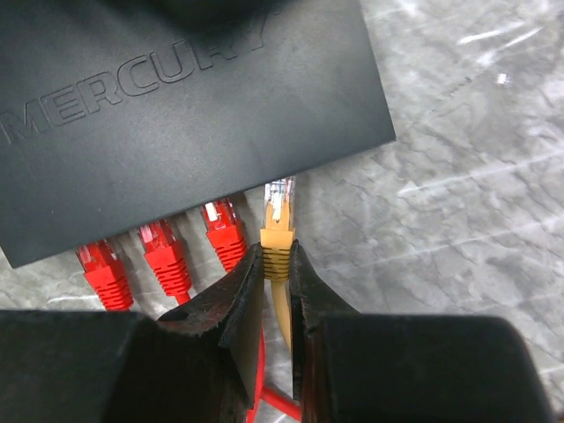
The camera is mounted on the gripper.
Point column 220, row 270 is how far from the camera in meters? Answer: I'd say 0.162 m.
Range to point column 74, row 267 in meters? Answer: Close to 0.165 m.
Could you estimate how far point column 337, row 96 is from the camera in meters? Answer: Maybe 0.119 m.
What is the distance between point column 337, row 96 and point column 115, row 23, measured point to point in meters? Answer: That's roughly 0.079 m.
